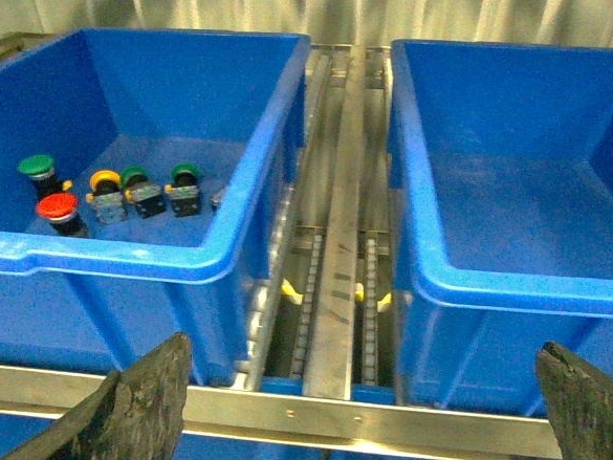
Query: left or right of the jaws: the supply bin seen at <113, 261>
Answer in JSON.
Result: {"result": "left"}
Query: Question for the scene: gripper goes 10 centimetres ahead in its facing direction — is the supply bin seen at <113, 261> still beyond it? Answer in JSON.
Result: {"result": true}
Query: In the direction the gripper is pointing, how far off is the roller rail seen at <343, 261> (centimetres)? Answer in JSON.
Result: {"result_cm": 33.4}
